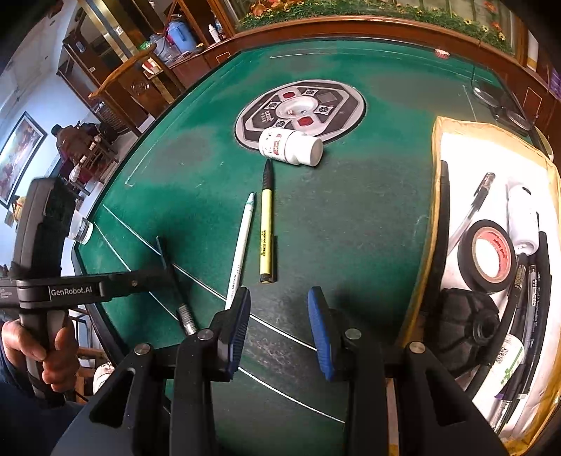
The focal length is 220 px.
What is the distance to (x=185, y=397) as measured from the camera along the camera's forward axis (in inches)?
1.78

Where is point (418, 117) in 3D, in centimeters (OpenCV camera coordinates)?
(18.1, -15.4, 20.5)

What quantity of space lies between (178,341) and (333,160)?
0.798ft

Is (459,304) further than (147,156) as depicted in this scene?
No

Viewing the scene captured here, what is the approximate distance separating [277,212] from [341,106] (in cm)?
18.1

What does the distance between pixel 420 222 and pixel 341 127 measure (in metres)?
0.147

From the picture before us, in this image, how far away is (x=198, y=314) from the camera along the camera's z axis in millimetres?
184

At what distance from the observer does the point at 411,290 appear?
139 mm

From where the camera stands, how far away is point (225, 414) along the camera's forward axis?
0.135 m

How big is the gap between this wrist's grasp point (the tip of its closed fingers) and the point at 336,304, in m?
0.051

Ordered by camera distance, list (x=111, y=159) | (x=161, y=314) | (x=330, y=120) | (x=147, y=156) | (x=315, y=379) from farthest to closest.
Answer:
(x=111, y=159) > (x=147, y=156) > (x=330, y=120) > (x=161, y=314) > (x=315, y=379)

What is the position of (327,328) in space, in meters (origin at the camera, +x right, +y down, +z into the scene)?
(0.020, 0.038, 0.082)

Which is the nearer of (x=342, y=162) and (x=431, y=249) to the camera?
(x=431, y=249)

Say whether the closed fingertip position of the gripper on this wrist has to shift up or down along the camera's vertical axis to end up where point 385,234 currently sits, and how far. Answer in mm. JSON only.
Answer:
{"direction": "up", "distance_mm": 38}

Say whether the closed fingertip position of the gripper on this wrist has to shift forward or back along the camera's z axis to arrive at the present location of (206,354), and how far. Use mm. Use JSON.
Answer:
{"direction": "back", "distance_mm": 62}

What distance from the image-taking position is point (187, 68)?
46.60 inches

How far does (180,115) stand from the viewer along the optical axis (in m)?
0.411

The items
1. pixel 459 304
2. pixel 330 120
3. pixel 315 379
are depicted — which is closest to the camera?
pixel 459 304

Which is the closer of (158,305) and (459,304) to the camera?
(459,304)

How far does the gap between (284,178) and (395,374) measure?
199 millimetres

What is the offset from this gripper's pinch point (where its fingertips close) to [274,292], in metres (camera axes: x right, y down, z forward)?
(-0.005, 0.010, 0.043)

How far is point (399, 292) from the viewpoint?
142mm

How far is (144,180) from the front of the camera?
328 mm

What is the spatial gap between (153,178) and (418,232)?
1.265 ft

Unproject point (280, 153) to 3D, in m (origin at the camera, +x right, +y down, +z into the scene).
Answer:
(0.001, -0.083, 0.207)

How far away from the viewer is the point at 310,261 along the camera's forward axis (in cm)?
17.5

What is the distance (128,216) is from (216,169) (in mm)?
185
